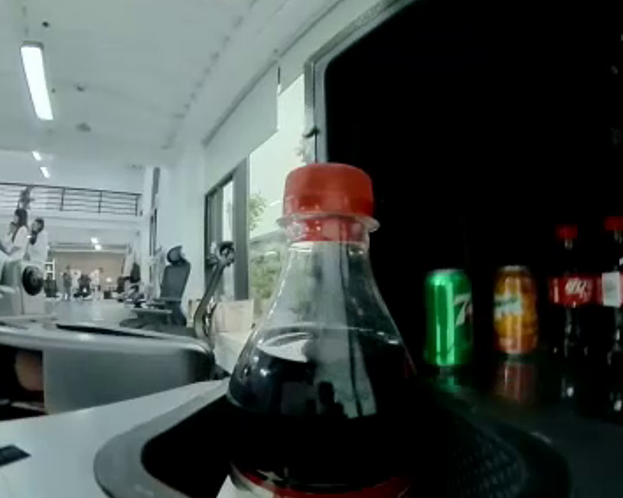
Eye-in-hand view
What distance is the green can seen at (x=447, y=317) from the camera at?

0.26 m

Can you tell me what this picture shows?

A bottle of dark soda with a red cap stands in the foreground, with drink cans and more bottles against a dark background on the right and a bright office with people in the distance on the left.

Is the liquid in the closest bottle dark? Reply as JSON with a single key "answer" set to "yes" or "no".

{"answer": "yes"}

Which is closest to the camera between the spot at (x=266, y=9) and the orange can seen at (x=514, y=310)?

the orange can seen at (x=514, y=310)

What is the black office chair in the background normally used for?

It is normally used for sitting on while working at a desk.

